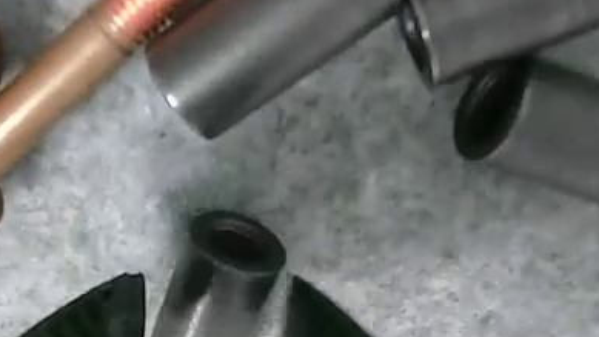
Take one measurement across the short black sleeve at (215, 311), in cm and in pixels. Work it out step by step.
Real span ≈ 1.7 cm
Edges: (166, 295), (258, 326)
Span in the image = √((258 - 166)² + (326 - 295)²) = 97 px
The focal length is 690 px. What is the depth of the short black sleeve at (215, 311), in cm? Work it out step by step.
Distance = focal length × real span / span in the image = 690 × 1.7 / 97 = 12.1 cm
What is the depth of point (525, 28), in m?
0.094
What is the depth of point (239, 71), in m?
0.099
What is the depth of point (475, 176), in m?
0.123
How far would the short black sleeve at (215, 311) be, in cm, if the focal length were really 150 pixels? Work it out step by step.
Distance = focal length × real span / span in the image = 150 × 1.7 / 97 = 2.6 cm
